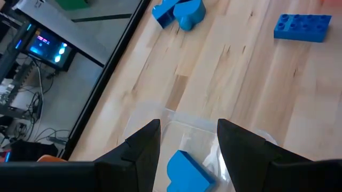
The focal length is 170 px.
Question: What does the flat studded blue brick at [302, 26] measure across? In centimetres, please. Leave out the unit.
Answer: 3.8

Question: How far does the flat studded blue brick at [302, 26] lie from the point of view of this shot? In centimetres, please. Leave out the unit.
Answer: 25.0

